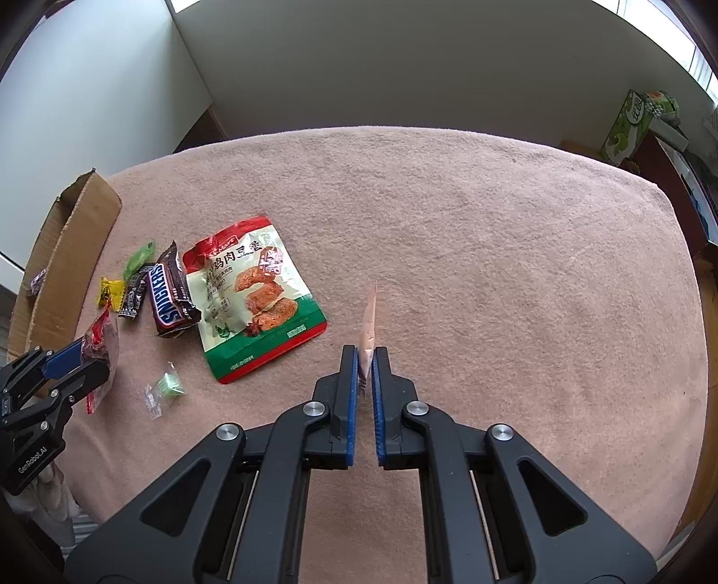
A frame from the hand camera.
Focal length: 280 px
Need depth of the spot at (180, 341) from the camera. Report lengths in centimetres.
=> The depth is 15.3 centimetres.
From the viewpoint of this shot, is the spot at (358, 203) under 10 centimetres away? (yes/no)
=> No
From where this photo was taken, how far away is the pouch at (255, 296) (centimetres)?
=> That's 14.9 centimetres.
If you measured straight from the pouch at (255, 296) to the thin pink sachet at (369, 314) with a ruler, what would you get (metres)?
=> Straight line: 0.065 metres.
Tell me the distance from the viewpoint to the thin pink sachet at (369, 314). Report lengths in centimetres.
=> Roughly 13.7 centimetres from the viewpoint.
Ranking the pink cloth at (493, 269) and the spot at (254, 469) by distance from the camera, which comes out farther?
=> The farther one is the pink cloth at (493, 269).
